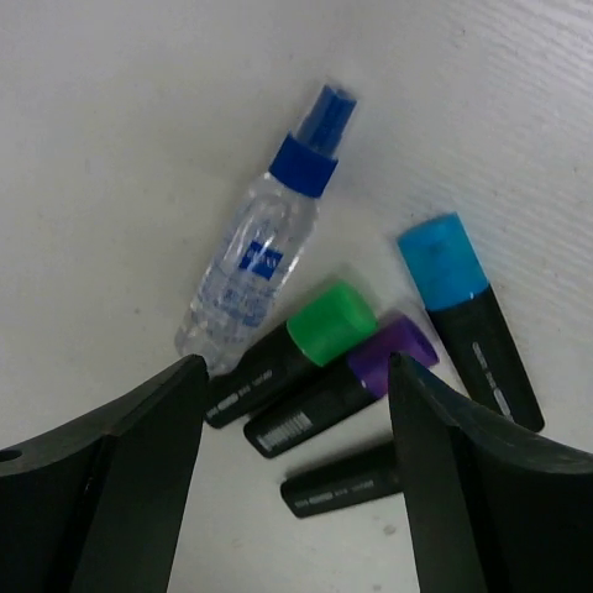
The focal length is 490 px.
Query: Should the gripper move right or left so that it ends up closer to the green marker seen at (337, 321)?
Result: right
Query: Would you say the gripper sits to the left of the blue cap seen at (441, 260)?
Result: Yes
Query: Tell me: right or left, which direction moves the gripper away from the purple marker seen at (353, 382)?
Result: left
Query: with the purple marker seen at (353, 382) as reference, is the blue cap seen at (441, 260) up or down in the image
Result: up
